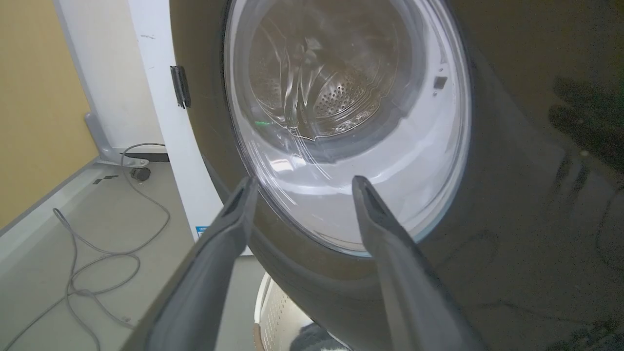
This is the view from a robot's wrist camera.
[request] Could you estimate how far point [130, 198] is from the camera in cm?
[reply] About 86.2 cm
[request] Give me the difference in range between point [113, 311] and point [164, 53], the first being farther. Report lengths in cm.
[reply] About 17.2 cm
[request] How far from the camera would you say point [126, 321] is in cm?
[reply] About 51.2 cm
[request] Report the depth value at point [104, 330]. Report lengths in cm.
[reply] About 49.4 cm
[request] what depth is point [201, 198] at
Report lengths in cm.
[reply] About 51.8 cm
[request] Point [164, 53] from point [151, 147], distance in cm?
[reply] About 81.1 cm
[request] How far does the camera sit from point [151, 147] in cm?
[reply] About 102.0 cm
